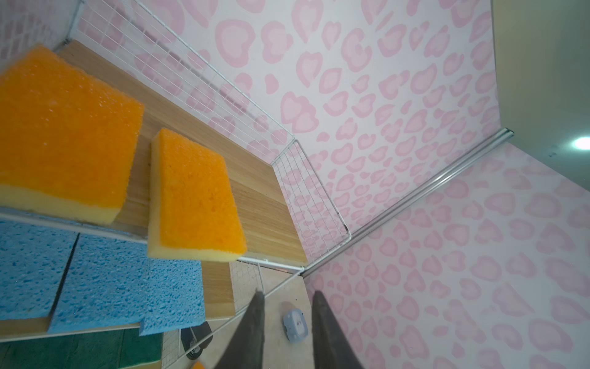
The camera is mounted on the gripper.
Width-wise, the orange sponge at (195,227) comes in at 0.07 m.
The camera is separated from the light blue sponge at (105,286) by 0.23 m.
The vector from the light blue sponge at (105,286) to the orange sponge at (195,227) has a length of 0.17 m.
